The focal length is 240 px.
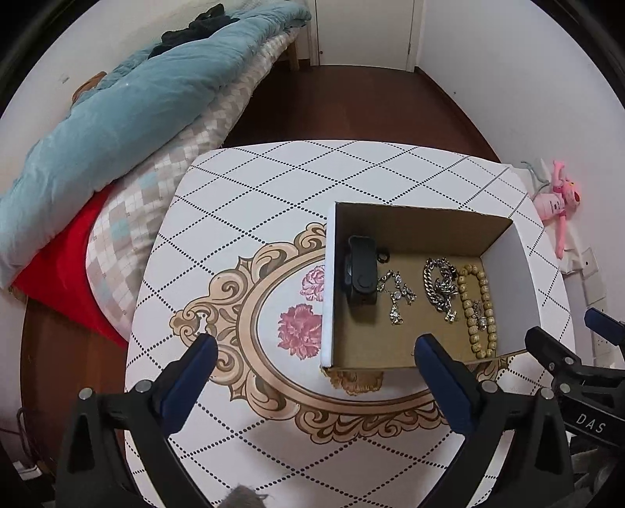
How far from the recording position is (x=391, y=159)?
29.5cm

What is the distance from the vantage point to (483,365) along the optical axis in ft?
0.574

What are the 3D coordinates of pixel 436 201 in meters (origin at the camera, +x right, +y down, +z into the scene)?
(0.149, -0.078, 0.261)

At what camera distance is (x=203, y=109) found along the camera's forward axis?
14.52 inches

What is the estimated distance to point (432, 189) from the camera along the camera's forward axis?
0.270m

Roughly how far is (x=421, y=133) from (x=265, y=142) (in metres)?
0.801

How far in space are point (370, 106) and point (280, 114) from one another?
0.526 metres

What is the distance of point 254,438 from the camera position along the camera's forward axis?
16.1 cm

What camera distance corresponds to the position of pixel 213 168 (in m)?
0.306

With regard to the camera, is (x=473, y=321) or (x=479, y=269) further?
(x=479, y=269)

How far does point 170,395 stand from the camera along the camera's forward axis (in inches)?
2.49

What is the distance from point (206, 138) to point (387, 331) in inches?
17.02

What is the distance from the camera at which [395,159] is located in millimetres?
295

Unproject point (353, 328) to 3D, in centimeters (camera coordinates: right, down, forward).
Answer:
(3.4, 5.5, 20.1)

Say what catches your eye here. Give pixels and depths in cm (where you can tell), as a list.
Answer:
- chunky silver chain [441,283]
- black band [361,277]
- wooden bead bracelet [478,308]
- patterned table [273,187]: 27.9 cm
- thin silver pendant chain [397,294]
- open cardboard box [422,231]: 19.4 cm

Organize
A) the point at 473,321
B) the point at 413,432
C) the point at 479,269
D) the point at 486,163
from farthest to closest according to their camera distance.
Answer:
1. the point at 486,163
2. the point at 479,269
3. the point at 473,321
4. the point at 413,432

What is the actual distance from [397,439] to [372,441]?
0.022 meters

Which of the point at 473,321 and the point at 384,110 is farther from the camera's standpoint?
the point at 384,110
